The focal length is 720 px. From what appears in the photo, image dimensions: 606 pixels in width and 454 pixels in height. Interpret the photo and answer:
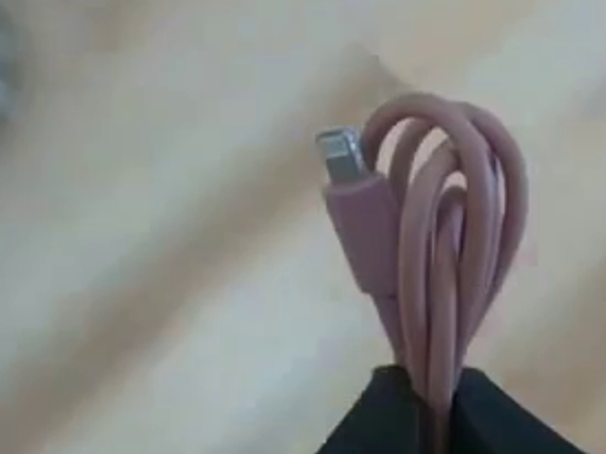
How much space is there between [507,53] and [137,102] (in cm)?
14.8

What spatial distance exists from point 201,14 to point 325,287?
4.89 inches

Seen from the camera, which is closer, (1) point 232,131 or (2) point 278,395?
(2) point 278,395

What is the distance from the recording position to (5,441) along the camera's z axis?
0.252 meters

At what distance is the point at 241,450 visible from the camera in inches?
9.67

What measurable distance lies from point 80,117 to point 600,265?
20.7 cm

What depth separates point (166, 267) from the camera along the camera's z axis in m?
0.268

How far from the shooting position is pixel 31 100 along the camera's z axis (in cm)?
29.2

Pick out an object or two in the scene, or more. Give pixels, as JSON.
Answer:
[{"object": "coiled cable", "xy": [433, 256]}]

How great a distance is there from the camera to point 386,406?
3.45 inches

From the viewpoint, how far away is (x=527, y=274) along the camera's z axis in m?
0.258

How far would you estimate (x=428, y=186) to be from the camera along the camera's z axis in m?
0.096

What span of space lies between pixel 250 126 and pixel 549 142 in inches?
4.59

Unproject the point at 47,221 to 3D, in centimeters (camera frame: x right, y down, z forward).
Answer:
(-9.5, -0.2, 27.6)

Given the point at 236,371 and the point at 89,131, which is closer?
the point at 236,371

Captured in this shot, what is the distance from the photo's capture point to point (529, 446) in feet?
0.246

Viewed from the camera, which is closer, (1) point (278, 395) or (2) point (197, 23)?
(1) point (278, 395)

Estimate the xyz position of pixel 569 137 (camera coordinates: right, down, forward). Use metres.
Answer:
(0.104, -0.035, 0.274)
